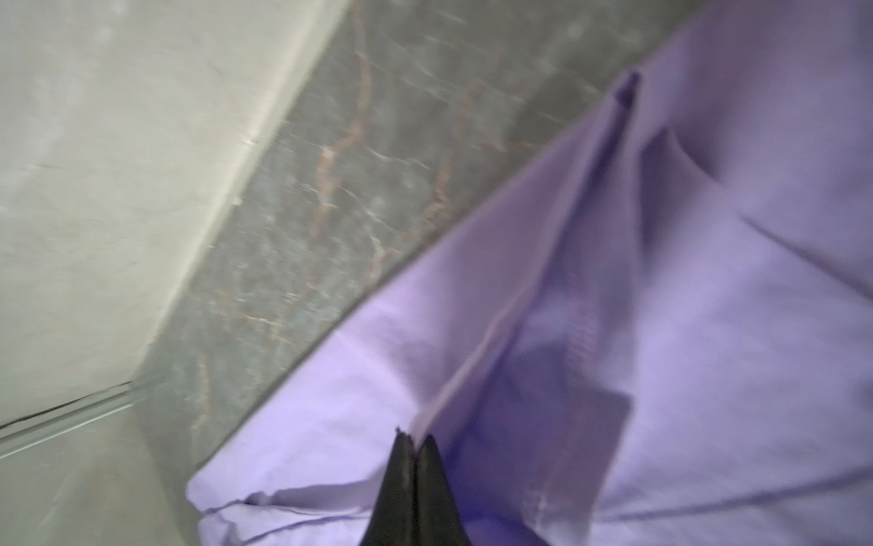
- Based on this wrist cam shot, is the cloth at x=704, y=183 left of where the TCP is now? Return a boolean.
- false
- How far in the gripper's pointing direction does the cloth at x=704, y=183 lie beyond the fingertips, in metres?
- Estimated 0.031 m.
